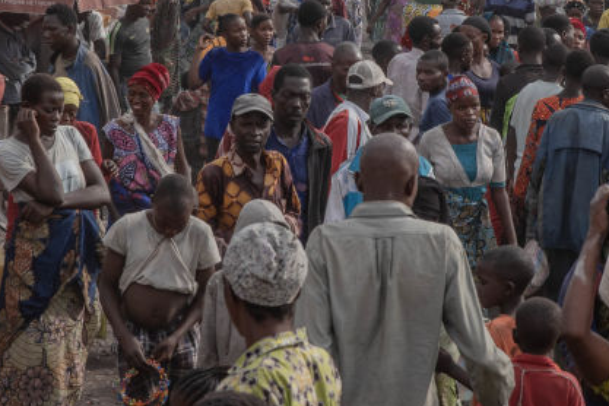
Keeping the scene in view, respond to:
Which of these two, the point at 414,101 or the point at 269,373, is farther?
the point at 414,101

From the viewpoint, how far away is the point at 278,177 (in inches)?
271

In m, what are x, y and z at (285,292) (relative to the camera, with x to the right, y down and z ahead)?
(-0.05, 0.23, 3.94)

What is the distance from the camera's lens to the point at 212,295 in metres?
5.19

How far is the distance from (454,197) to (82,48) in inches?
104

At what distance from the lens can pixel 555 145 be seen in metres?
7.33

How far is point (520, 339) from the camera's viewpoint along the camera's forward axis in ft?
17.3

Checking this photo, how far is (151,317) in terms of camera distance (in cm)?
620

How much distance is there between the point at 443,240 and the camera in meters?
4.60

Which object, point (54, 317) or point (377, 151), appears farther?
point (54, 317)

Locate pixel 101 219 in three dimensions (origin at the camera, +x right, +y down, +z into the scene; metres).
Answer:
(-1.25, 0.10, 9.61)

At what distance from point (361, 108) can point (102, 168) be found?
4.78ft

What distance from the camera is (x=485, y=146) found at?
7.75 m

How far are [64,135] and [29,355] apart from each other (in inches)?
40.4

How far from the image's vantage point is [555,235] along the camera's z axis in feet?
23.9

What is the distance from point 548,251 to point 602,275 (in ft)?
6.20

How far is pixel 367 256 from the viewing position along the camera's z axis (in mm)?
4567

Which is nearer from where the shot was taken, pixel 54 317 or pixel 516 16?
pixel 54 317

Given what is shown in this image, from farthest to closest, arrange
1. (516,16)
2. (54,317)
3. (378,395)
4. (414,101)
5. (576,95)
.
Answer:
(516,16)
(414,101)
(576,95)
(54,317)
(378,395)

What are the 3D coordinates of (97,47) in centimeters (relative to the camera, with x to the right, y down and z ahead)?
(-168, -127, 1261)

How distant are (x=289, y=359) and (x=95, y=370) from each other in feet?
15.9

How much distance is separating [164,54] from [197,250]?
679 centimetres

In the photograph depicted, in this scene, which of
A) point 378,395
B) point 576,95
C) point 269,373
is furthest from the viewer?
point 576,95
